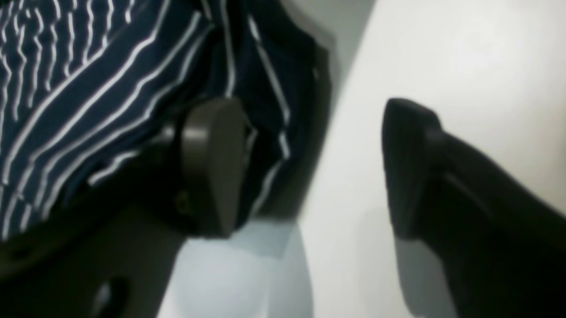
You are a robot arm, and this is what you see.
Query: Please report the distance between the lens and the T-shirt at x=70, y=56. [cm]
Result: It's roughly 31.4 centimetres from the lens.
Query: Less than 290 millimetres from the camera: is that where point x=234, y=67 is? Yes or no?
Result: Yes
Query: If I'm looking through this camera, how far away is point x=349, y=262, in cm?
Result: The camera is 15.5 centimetres from point x=349, y=262.
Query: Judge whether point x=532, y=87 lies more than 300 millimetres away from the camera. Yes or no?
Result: No
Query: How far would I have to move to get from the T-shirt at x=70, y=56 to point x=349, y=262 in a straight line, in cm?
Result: About 30.8 centimetres apart.
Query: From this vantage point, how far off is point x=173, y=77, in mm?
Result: 223 millimetres, roughly.
